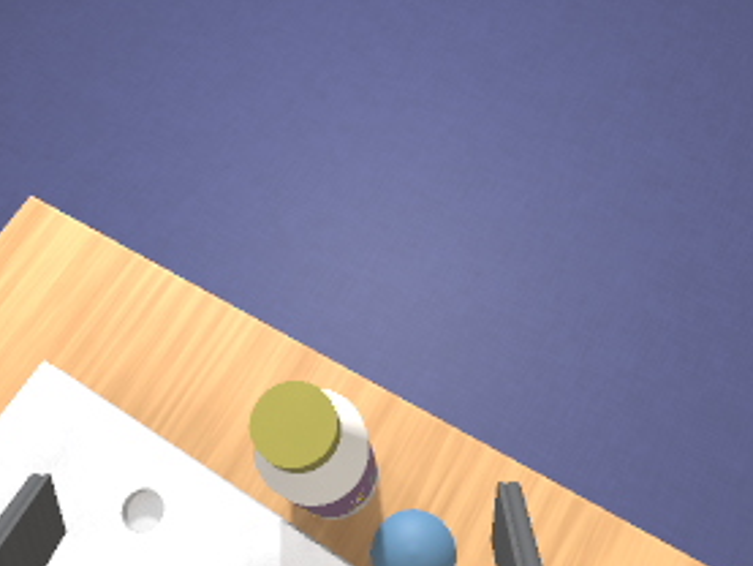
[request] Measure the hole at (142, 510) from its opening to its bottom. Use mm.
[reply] 7 millimeters
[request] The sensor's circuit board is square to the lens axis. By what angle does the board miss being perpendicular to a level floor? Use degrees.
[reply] 66°
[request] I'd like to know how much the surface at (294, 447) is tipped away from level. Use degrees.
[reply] 0°
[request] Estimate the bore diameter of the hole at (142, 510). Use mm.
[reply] 20 millimeters
